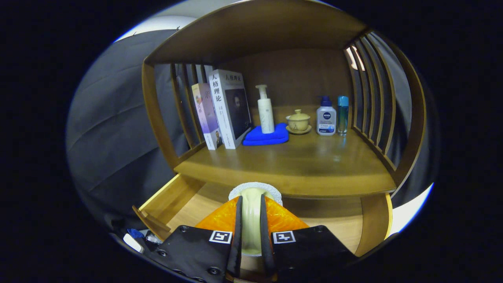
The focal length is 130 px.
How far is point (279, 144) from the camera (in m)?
0.36
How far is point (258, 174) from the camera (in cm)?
25.0
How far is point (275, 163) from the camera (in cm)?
27.7
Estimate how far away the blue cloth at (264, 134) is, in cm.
39.6
